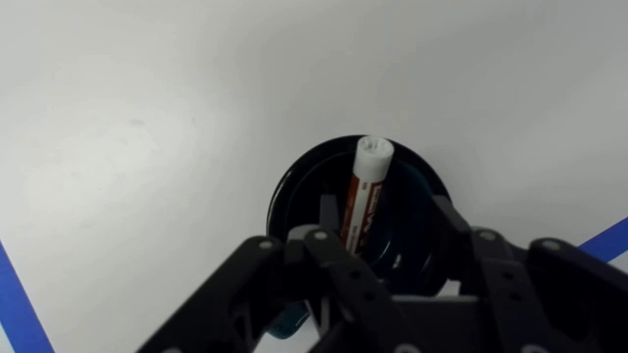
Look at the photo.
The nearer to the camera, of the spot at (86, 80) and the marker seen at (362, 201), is the marker seen at (362, 201).
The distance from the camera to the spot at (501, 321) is 78 mm.
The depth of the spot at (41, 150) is 267 mm.
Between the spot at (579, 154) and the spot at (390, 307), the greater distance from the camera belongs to the spot at (579, 154).
